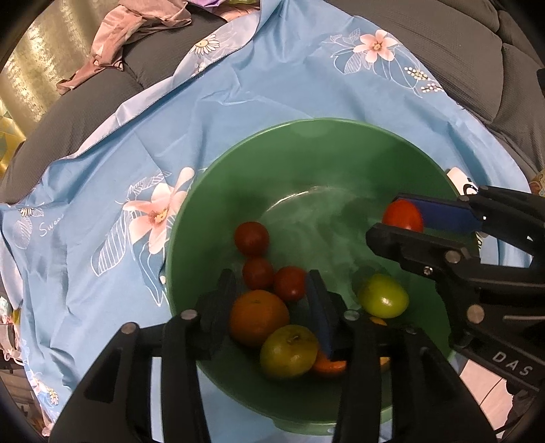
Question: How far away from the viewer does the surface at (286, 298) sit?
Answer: 15.1cm

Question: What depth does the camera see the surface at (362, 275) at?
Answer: 16.4cm

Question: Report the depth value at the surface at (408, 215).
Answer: 9.3cm

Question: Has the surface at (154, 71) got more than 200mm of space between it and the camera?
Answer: Yes

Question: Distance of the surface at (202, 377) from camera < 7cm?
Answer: No

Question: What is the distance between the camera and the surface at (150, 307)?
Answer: 18.0cm

